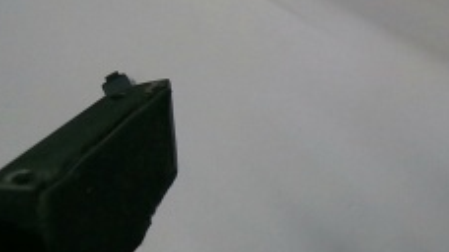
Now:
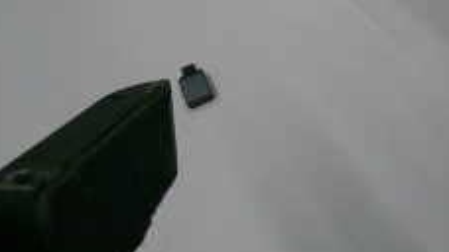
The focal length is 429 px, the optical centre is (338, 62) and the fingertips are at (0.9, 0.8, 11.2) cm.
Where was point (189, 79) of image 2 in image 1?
[113, 83]
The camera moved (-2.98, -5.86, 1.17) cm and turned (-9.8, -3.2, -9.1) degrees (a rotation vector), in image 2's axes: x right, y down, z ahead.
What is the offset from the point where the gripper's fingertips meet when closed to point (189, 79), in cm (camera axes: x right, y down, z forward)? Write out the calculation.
In image 1: (113, 83)
Lens distortion: small
Corrected for the turn = (113, 83) rotated by (9.8, 3.2, 9.1) degrees = (145, -24)
Parallax in y = -24 - 79 = -103 px
Pixels from centre = -24 - 62 = -86 px
Depth = (focal length * move down - pixels from centre * move ahead) / parallax = (429 * (-5.86) - (-86) * 1.17) / (-103) = (-2513.94 - (-100.62)) / (-103) = -2413.32 / (-103) = 23.4 cm
Right of the camera = (x - centre x) * depth / focal length = (189 - 338) * 23.4 / 429 = -8.1 cm
Down from the camera = (y - centre y) * depth / focal length = (79 - 62) * 23.4 / 429 = 0.9 cm
From the fingertips = (right, down, depth) - fingertips = (-8.1, 0.9, 23.4) - (0.9, 0.8, 11.2) = (-9.0, 0.1, 12.2) cm
Between the fingers? no
